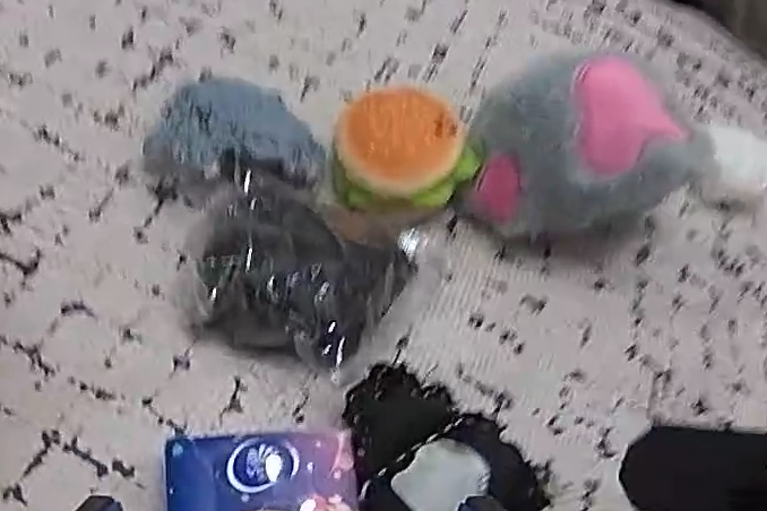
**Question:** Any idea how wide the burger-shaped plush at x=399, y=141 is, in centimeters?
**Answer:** around 5.1 cm

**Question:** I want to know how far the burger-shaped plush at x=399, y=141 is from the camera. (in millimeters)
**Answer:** around 301 mm

